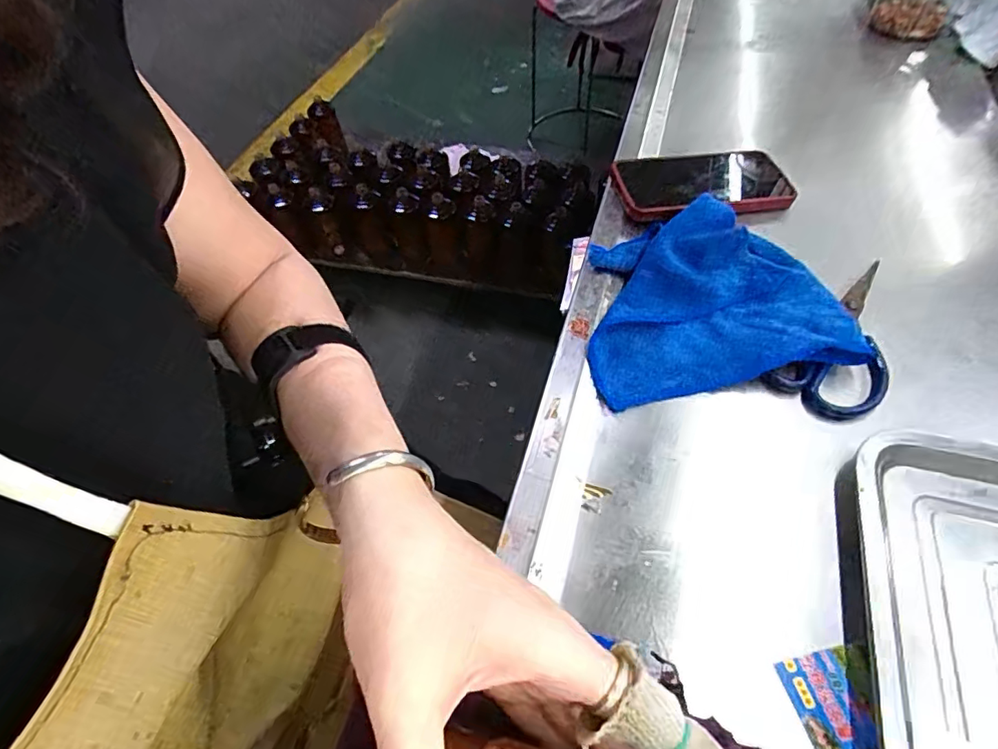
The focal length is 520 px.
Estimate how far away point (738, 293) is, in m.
0.404
